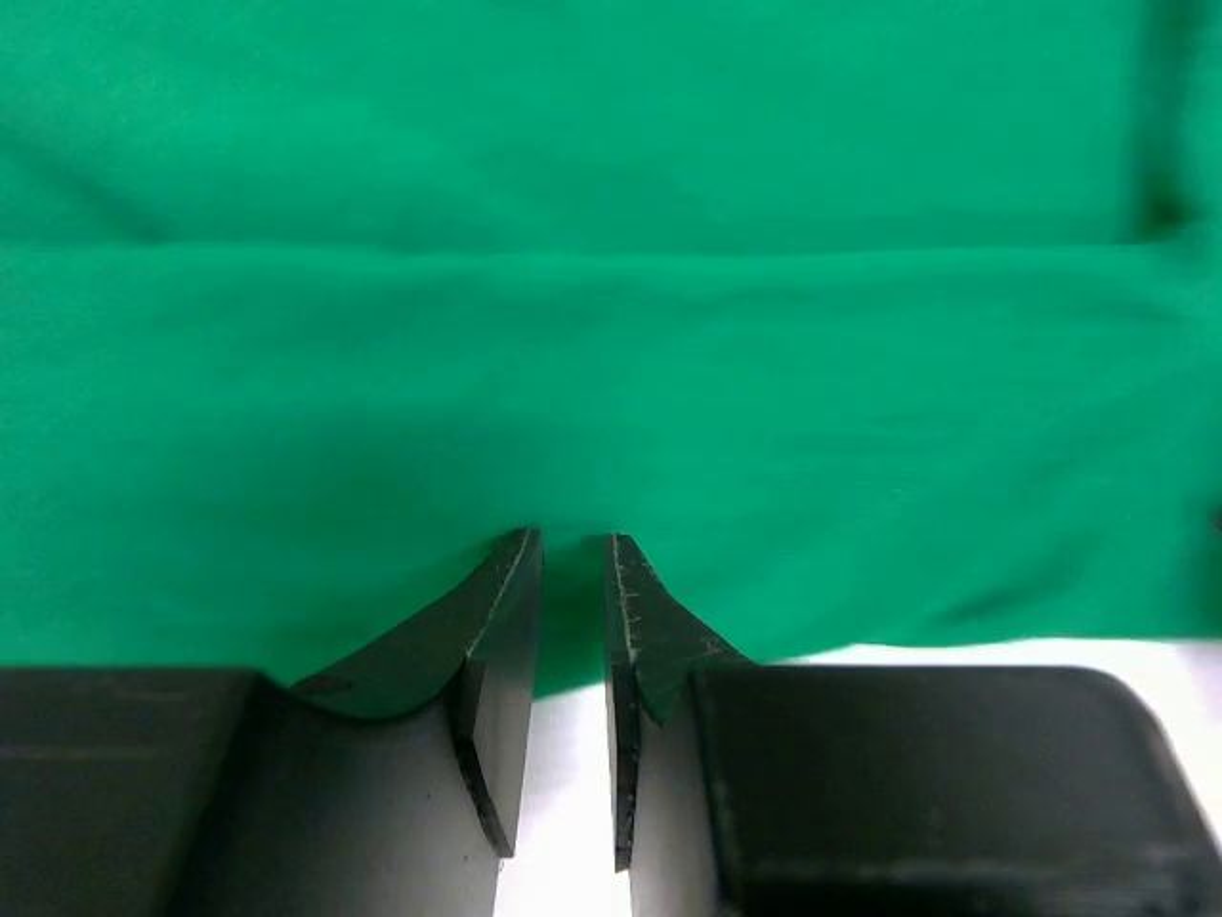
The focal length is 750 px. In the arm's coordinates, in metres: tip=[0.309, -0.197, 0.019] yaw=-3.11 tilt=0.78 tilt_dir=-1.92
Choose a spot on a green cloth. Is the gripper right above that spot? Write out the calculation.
Green cloth: pixel (825, 297)
Where the gripper would land: (565, 546)
Gap right in the picture ≈ 0.052 m
Gap up in the picture ≈ 0.049 m
Picture right, in the arm's axes = (cos(yaw), sin(yaw)) = (cos(-3.11), sin(-3.11)) = (-1.000, -0.032)
Picture up, in the arm's axes = (-sin(yaw), cos(yaw)) = (0.032, -1.000)
Move = gap right · picture right + gap up · picture up = 0.052 · (-1.000, -0.032) + 0.049 · (0.032, -1.000) = (-0.050, -0.051) m
Target = tip + move = (0.309, -0.197) + (-0.050, -0.051) = (0.259, -0.248) m
Length of the move = √((-0.050)² + (-0.051)²) = 0.071 m
Lined up (within 0.02 m)? 0.071 ≥ 0.02, so no
